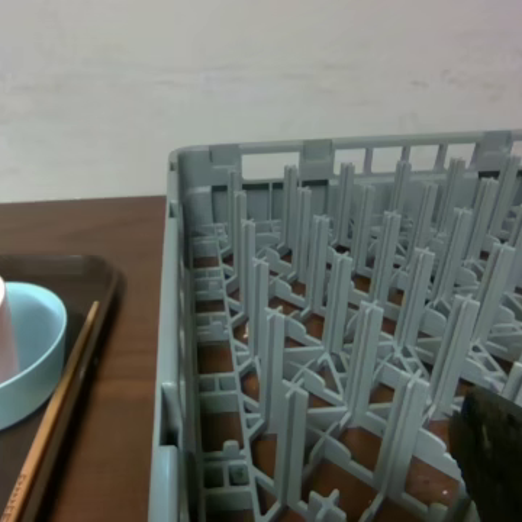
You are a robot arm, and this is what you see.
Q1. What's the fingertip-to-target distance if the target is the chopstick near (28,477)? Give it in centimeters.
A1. 20.8

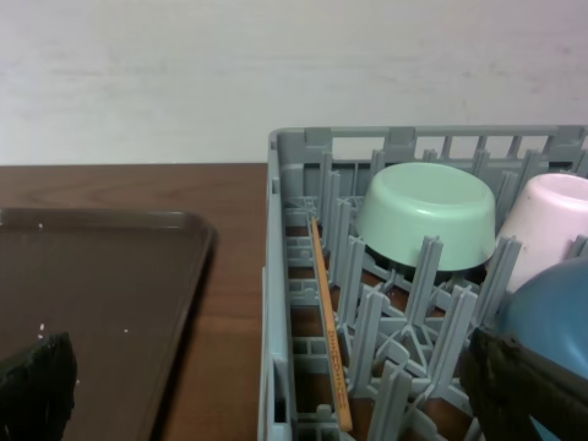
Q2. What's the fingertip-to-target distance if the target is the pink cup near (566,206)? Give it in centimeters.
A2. 28.4

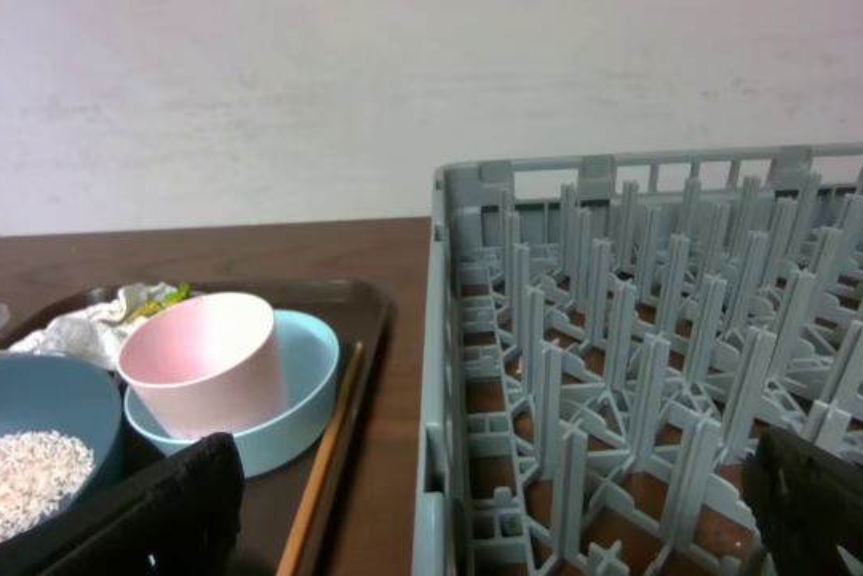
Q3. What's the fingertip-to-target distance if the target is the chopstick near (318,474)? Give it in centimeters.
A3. 21.6

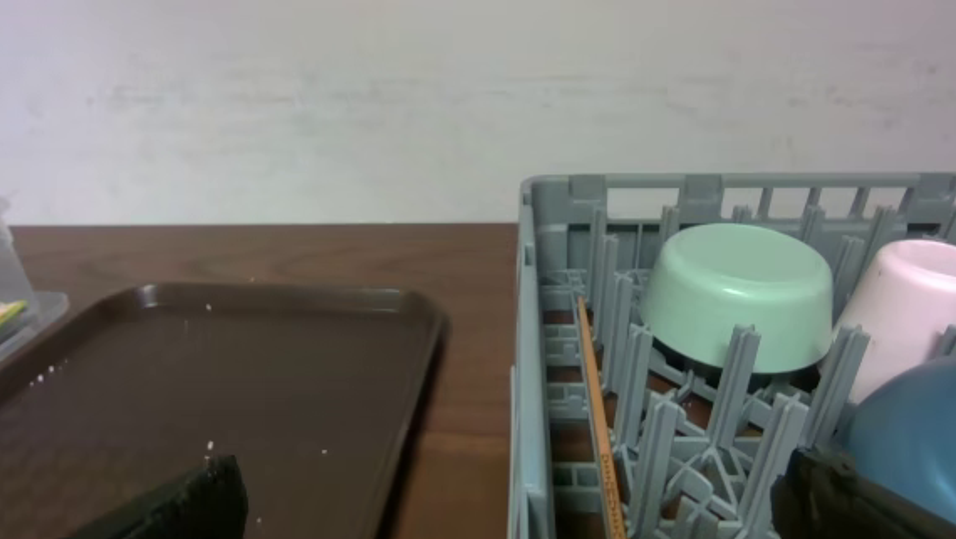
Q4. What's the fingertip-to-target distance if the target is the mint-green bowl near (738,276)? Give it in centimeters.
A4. 25.3

